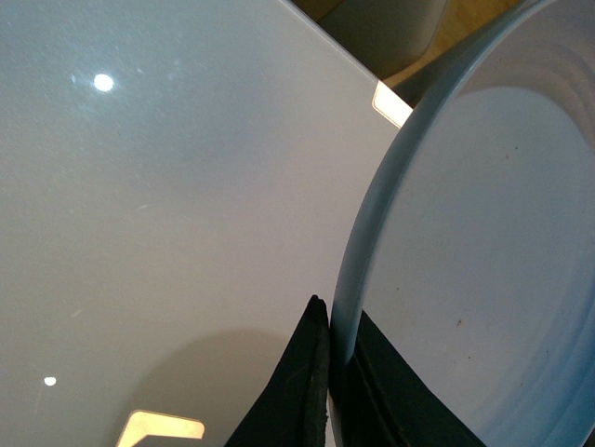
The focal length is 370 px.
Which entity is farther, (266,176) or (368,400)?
(266,176)

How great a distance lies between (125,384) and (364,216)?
0.304 m

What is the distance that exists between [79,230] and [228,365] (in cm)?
17.9

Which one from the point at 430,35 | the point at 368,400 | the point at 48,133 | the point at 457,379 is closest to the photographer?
the point at 368,400

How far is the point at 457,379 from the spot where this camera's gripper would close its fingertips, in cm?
8.8

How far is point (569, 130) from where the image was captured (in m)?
0.152

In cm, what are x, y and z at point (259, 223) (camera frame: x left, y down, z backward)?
(4.0, -0.5, -39.6)

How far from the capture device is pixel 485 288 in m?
0.149

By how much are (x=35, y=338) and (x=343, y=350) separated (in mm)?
294

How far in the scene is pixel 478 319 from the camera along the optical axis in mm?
151

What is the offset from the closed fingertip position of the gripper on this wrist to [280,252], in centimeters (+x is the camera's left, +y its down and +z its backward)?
(2.7, 0.5, -30.4)

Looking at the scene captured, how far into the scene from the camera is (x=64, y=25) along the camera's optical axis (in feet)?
1.023

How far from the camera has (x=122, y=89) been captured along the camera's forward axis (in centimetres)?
33.3

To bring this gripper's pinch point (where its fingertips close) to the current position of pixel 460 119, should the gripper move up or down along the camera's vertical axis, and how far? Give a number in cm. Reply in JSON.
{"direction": "up", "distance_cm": 5.7}

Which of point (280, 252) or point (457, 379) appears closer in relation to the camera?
point (457, 379)

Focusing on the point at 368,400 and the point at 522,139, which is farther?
the point at 522,139

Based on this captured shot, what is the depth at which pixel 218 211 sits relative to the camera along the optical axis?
371 millimetres

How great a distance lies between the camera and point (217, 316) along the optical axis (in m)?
0.354

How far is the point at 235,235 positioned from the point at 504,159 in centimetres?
28.0

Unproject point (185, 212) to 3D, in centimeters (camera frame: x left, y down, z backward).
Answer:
(10.6, -1.5, -35.2)

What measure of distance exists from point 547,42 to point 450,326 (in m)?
0.104

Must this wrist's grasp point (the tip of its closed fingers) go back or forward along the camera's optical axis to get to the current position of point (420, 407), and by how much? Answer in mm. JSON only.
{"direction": "back", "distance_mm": 37}

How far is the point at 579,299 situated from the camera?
0.192m

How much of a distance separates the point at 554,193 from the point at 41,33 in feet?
1.249

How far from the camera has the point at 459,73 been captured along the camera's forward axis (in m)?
0.083

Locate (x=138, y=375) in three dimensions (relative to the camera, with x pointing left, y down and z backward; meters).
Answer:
(0.134, 0.125, -0.313)

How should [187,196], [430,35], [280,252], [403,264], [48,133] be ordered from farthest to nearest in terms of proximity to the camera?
[430,35]
[280,252]
[187,196]
[48,133]
[403,264]
